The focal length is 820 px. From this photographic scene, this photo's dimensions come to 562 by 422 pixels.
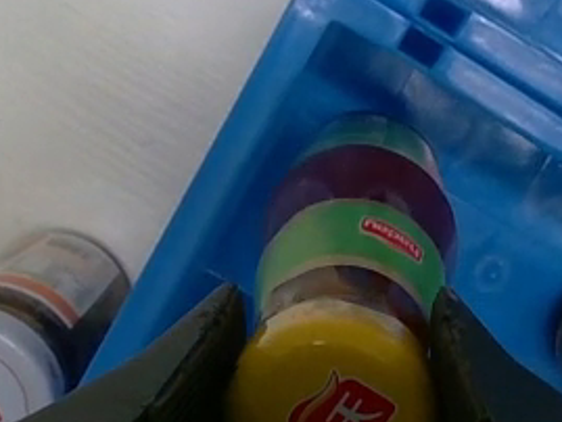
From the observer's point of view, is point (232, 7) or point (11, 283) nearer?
point (11, 283)

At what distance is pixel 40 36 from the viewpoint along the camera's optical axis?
34.3 centimetres

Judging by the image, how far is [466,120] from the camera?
0.331 metres

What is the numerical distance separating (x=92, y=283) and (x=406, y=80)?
0.494 ft

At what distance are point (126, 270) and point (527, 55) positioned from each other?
21.3 cm

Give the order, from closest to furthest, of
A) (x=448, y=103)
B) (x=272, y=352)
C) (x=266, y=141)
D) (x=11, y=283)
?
(x=272, y=352) < (x=266, y=141) < (x=11, y=283) < (x=448, y=103)

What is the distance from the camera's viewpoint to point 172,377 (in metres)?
0.102

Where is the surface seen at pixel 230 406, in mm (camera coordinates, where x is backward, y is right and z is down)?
(-123, -7, 29)

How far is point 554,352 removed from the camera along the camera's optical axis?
353 millimetres

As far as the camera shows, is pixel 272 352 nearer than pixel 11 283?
Yes

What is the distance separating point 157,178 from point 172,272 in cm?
11.4

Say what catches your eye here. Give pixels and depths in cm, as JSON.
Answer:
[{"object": "slim dark bottle", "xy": [354, 224], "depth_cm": 16.4}]

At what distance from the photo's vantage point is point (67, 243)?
1.159ft

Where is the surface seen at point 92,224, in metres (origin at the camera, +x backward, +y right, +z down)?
(-0.363, -0.080, 0.006)

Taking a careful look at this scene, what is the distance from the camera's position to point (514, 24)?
319 mm

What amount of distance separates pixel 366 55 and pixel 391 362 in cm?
22.8

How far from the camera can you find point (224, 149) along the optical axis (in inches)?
9.23

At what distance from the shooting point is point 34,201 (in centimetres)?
36.3
